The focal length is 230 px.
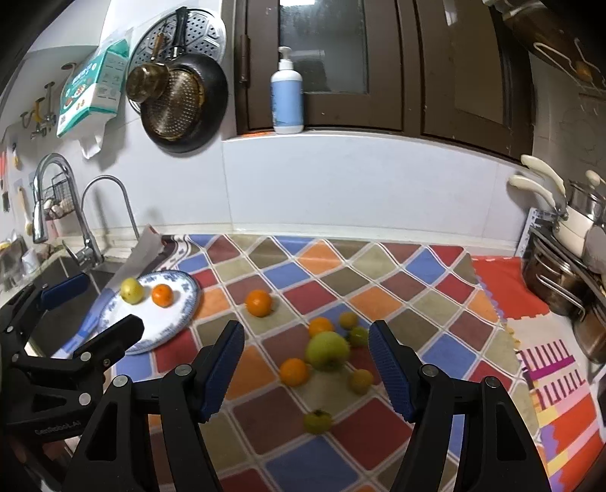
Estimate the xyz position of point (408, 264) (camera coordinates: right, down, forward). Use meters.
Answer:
(0.205, 0.008, 0.437)

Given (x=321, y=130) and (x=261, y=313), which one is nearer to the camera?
(x=261, y=313)

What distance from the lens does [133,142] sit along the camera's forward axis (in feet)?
1.340

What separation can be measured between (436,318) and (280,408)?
26.6 cm

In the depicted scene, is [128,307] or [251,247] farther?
[251,247]

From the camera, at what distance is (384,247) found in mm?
446

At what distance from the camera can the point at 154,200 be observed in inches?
19.36

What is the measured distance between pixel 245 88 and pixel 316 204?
0.312 meters

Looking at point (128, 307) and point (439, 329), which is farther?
point (128, 307)

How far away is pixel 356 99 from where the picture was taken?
391 millimetres

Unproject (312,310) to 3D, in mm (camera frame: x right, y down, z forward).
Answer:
(9, 77, 355)

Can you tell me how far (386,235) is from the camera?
1.515ft

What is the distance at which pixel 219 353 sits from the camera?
0.085m

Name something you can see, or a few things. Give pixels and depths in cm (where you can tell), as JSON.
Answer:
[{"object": "pump bottle", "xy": [287, 95], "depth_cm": 35.2}, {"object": "orange", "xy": [163, 295], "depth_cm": 34.0}, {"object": "rack", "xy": [532, 222]}, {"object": "blue-and-white plate", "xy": [178, 314], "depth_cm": 32.9}, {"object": "green apple", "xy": [328, 351], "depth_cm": 24.2}, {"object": "yellow-green fruit", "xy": [131, 290], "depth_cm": 33.4}]

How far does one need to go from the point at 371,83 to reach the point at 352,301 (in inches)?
17.14

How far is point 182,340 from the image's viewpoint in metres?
0.295

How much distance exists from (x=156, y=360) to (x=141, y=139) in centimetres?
49.5

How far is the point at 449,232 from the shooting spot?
447 millimetres
